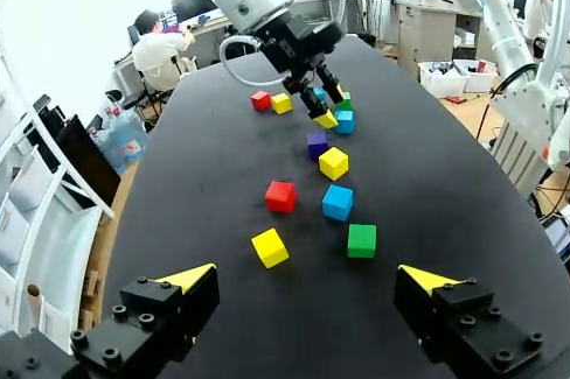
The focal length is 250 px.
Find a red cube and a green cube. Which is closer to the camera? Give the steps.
Red cube: pixel (283, 194), depth ≈ 31.7 cm
Green cube: pixel (362, 234), depth ≈ 26.2 cm
Compare the depths: 26.2 < 31.7
Closer: green cube
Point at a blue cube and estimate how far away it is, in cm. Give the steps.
Pixel: (339, 197)
Opposite edges: (333, 219), (341, 187)
Size in pixels = √((341 - 333)² + (219 - 187)²) = 33 px
Real size ≈ 4.1 cm
Depth = focal length · real size / size in pixels = 250 · 4.1 / 33 = 31.1 cm
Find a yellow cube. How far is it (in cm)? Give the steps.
Pixel: (272, 252)
Opposite edges: (262, 234), (277, 263)
Size in pixels = √((277 - 262)² + (263 - 234)²) = 33 px
Real size ≈ 3.8 cm
Depth = focal length · real size / size in pixels = 250 · 3.8 / 33 = 28.8 cm
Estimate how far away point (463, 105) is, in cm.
171.1
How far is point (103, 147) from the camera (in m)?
1.522
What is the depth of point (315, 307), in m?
0.240
